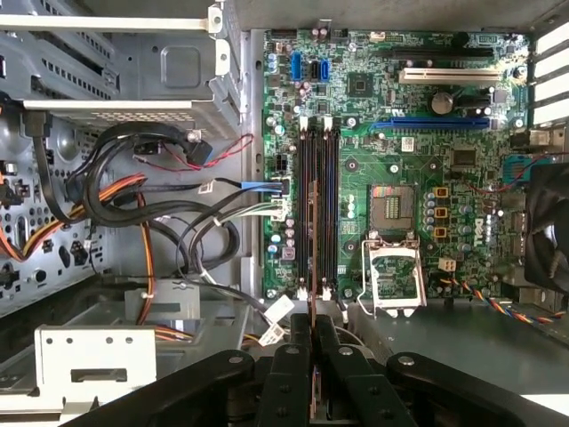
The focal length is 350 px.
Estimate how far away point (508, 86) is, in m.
0.32
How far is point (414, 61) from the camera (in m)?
0.31
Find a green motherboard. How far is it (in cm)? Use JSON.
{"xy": [418, 180], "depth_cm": 32.3}
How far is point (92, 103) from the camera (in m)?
0.18
